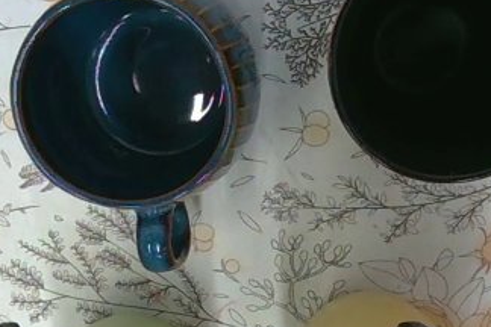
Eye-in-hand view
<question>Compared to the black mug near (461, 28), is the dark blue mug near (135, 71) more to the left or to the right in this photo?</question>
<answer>left</answer>
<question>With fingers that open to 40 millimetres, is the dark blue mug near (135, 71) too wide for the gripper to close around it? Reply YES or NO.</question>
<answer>YES</answer>
